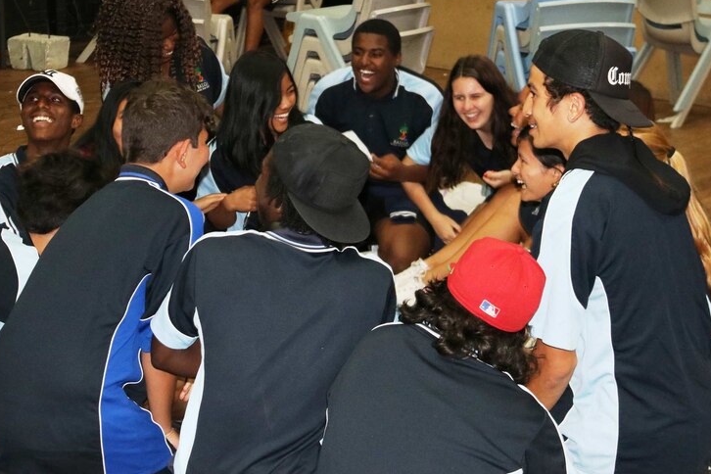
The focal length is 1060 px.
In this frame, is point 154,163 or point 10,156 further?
point 10,156

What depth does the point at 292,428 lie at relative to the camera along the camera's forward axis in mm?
2001

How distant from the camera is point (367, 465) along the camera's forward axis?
1.74m

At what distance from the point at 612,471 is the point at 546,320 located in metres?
0.36

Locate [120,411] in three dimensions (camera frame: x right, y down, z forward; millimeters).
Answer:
(-497, 370, 2254)

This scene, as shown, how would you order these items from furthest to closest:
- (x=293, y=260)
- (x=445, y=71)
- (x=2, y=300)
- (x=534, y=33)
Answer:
1. (x=445, y=71)
2. (x=534, y=33)
3. (x=2, y=300)
4. (x=293, y=260)

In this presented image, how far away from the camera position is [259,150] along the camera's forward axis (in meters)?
3.55

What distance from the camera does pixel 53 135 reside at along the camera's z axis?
329 cm

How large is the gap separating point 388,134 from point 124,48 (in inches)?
41.7

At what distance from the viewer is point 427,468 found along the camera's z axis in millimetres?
1696

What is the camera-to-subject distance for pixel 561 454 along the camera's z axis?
5.78 ft

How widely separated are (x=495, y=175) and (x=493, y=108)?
0.31m

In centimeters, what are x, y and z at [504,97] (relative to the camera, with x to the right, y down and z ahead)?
(53, -50, 376)

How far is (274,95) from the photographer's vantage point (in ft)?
11.5

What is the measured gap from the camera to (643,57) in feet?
23.1

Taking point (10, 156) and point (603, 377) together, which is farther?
point (10, 156)

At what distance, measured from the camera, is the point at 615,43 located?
2.16 meters

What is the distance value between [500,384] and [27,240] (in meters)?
1.27

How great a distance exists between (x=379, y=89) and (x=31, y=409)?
234 cm

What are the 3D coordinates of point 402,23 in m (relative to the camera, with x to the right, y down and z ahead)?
(0.27, -1.21, 6.00)

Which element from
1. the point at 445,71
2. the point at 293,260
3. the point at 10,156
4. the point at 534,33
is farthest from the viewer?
the point at 445,71

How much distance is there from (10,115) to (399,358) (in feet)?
17.2
